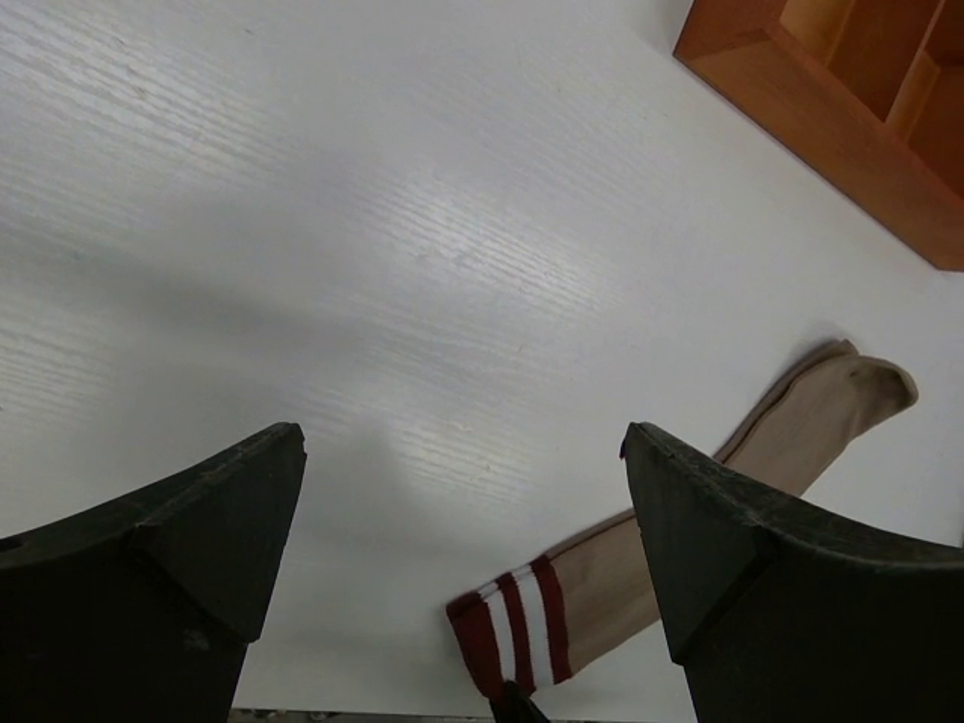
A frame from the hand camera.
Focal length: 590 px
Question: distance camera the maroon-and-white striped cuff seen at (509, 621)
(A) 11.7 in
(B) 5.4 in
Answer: (A) 11.7 in

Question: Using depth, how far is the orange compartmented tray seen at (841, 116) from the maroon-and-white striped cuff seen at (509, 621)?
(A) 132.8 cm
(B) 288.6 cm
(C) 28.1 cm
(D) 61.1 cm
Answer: (C) 28.1 cm

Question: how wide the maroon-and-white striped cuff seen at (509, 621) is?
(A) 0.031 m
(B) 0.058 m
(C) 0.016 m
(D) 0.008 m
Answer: (B) 0.058 m

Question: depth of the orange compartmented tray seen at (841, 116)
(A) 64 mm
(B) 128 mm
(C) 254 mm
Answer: (C) 254 mm

